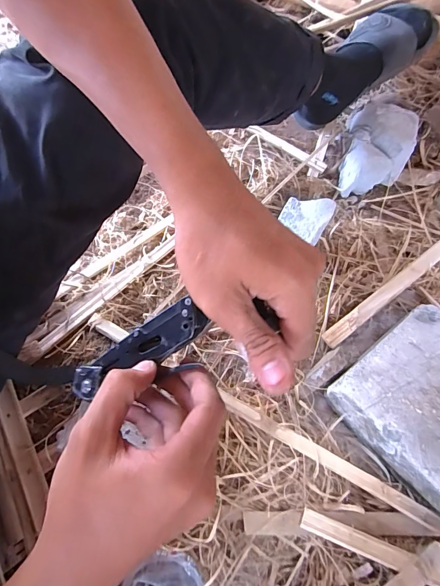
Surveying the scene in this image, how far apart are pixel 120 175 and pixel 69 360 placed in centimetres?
30.5

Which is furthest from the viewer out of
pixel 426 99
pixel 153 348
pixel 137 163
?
pixel 426 99

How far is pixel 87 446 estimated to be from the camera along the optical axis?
0.207 metres

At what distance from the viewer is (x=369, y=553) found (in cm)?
43.9

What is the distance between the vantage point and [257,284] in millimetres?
197

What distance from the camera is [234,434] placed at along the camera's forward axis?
50.4cm

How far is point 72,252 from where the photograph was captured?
0.368 m

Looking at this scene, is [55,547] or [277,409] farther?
[277,409]

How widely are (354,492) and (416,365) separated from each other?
18.6 cm

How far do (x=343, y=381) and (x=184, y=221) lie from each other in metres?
0.366

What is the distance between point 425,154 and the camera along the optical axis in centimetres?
72.6

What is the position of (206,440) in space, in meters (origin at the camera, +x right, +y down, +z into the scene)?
(-0.008, 0.081, 0.210)

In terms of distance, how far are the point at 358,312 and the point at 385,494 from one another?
9.62 inches

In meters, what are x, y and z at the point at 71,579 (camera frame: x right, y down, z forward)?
(-0.077, 0.146, 0.195)

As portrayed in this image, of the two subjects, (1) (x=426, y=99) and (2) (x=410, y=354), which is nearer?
(2) (x=410, y=354)

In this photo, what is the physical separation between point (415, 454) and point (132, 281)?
0.441 meters

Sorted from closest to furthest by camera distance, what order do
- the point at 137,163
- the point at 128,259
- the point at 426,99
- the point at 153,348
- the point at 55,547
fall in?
1. the point at 55,547
2. the point at 153,348
3. the point at 137,163
4. the point at 128,259
5. the point at 426,99

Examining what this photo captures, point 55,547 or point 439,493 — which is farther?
point 439,493

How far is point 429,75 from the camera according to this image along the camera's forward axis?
0.791 meters

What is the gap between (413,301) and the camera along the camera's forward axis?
619 mm

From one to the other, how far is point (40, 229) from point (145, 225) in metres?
0.298

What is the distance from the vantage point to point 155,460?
7.85 inches

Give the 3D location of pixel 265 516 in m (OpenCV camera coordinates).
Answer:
(0.053, 0.266, 0.457)
